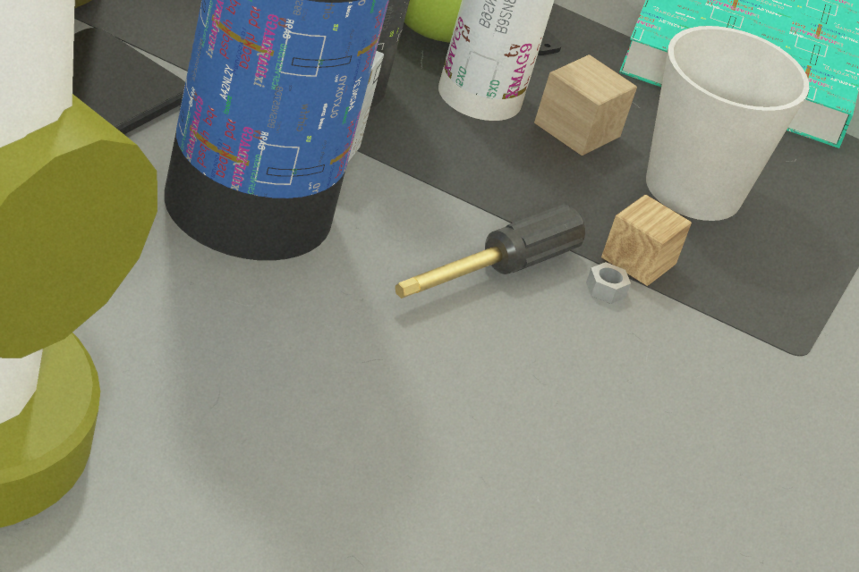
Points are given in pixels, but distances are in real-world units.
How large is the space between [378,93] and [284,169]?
173 millimetres

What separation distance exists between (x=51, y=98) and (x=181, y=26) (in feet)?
1.447

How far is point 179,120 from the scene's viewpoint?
117.4 cm

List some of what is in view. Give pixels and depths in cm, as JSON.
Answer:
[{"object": "nut", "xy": [608, 282], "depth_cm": 121.7}, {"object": "cube", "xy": [585, 105], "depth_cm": 130.5}]

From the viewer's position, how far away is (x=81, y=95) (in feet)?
4.082

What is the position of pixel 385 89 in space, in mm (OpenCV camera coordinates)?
(-25, -110, 1317)

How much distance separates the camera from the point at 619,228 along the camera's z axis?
1.233 metres

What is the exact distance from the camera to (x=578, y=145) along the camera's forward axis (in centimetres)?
131.9

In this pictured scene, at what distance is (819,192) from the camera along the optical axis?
1348 millimetres

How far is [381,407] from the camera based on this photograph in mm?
1116

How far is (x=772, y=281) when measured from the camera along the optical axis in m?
1.268

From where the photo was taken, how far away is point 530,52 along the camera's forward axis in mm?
1308

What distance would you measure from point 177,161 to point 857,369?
14.49 inches

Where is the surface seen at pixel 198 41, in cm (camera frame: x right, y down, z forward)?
(-11.2, -11.8, 113.9)

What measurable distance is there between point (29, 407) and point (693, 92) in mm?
421

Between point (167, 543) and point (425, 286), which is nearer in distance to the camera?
point (167, 543)

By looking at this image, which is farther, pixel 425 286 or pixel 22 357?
pixel 425 286

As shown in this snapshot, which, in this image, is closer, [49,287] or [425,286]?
[49,287]
